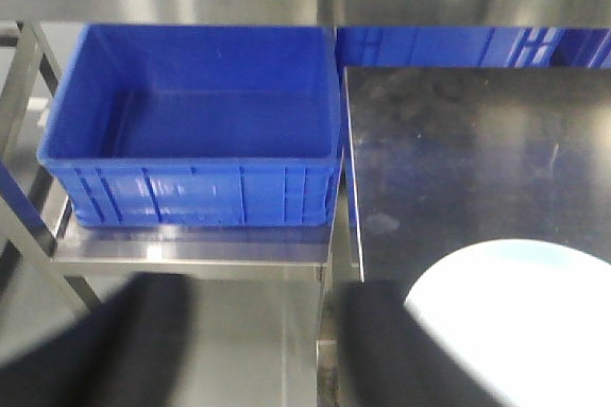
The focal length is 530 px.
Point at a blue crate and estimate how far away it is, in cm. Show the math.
Position in the image: (465, 52)
Opposite edges: (338, 46), (556, 46)
Span in pixels = 556 - 338 = 218 px
Actual span ≈ 33.7 cm
Distance = focal length * actual span / span in pixels = 530 * 33.7 / 218 = 81.9 cm
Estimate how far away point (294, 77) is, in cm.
97.6
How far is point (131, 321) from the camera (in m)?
0.096
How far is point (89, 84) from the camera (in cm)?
87.5
